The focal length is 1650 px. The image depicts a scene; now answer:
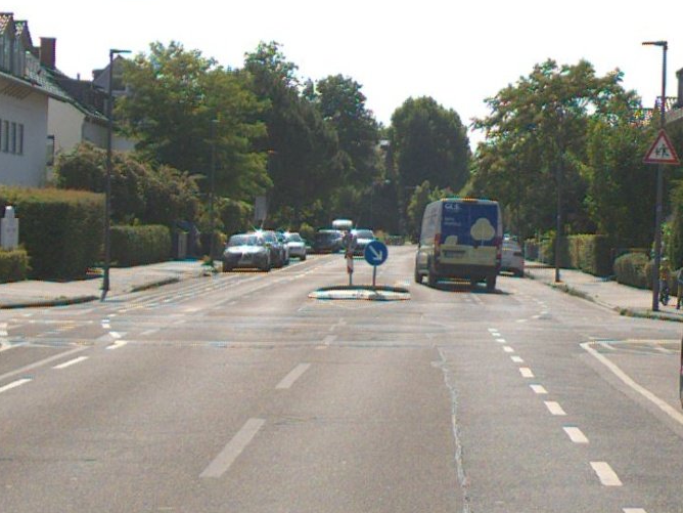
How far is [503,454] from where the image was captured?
11.3 metres

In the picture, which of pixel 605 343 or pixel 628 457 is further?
pixel 605 343

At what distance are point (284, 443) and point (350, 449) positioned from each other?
0.51 meters

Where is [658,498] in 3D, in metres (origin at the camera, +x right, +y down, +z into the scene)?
(1.85, 1.34, 9.55)

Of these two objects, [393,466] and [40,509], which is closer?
[40,509]

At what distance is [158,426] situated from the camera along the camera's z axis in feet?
41.9

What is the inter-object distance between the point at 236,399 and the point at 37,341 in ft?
28.1

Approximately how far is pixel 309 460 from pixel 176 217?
222ft

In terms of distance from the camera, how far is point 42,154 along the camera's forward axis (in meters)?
74.6

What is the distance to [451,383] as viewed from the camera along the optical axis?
1681cm

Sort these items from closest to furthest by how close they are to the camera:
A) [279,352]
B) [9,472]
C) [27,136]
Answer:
[9,472] < [279,352] < [27,136]

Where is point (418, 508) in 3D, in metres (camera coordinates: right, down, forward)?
(0.43, 1.32, 9.12)

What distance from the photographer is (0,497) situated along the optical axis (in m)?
9.47

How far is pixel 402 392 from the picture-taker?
15.4 metres

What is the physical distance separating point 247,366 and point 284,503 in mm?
9270

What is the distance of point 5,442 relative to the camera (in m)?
11.8

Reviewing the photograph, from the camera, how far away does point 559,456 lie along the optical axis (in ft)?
37.4

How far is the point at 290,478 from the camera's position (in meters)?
10.2

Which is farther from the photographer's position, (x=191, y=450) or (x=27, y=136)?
(x=27, y=136)

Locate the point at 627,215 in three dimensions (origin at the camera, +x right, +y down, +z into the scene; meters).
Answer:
(11.34, -1.53, 64.96)

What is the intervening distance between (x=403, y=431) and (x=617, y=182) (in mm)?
53544

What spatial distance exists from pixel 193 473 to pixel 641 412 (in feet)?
17.3

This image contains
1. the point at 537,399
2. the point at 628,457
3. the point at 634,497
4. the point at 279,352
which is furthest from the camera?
the point at 279,352
